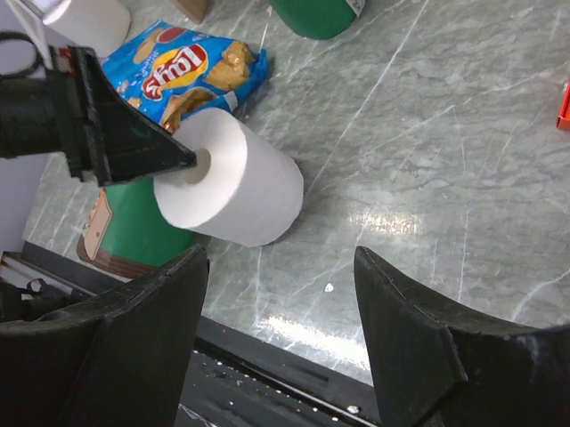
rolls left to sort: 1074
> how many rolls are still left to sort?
1074 rolls
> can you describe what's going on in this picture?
a black gripper is at the end of a white roll-shaped object lying on its side. a blue snack bag and a green object are near it, with another green item at the top edge and a bit of something red at the right. two dark gripper-like parts stick up from the bottom of the view.
> Say the depth of the point at [134, 227]. Answer in a sentence.
It's about 372 mm away.
> how far is the surface at [484, 13] from the point at [134, 227] in real life
Tell me briefly.
Around 409 mm.
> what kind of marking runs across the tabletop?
pale, marble-like veins
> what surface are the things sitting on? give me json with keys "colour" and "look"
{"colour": "grey", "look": "shiny and marble-like"}
